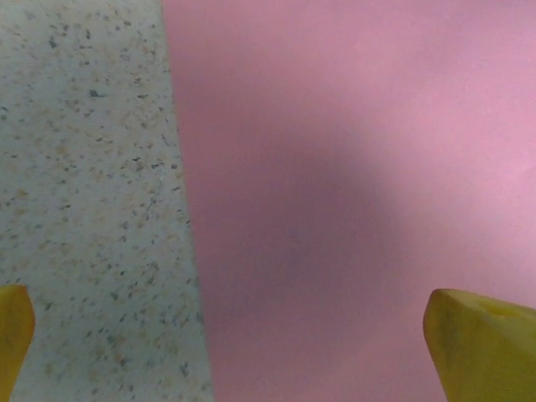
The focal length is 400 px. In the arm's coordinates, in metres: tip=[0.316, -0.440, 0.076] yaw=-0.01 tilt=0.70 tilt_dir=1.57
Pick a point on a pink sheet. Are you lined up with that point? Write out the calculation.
Pink sheet: pixel (359, 88)
Going straight down, the gripper lands at: (228, 289)
Gap right in the image: about 0.054 m
Gap up in the image: about 0.080 m
Image right, in the arm's axes = (cos(yaw), sin(yaw)) = (cos(-0.01), sin(-0.01)) = (1.000, -0.010)
Image up, in the arm's axes = (-sin(yaw), cos(yaw)) = (0.010, 1.000)
Move = gap right * image right + gap up * image up = 0.054 * (1.000, -0.010) + 0.080 * (0.010, 1.000) = (0.055, 0.079) m
Target = tip + move = (0.316, -0.440) + (0.055, 0.079) = (0.371, -0.361) m
Length of the move = sqrt(0.055^2 + 0.079^2) = 0.096 m
Lined up (within 0.02 m)? 0.096 >= 0.02, so no
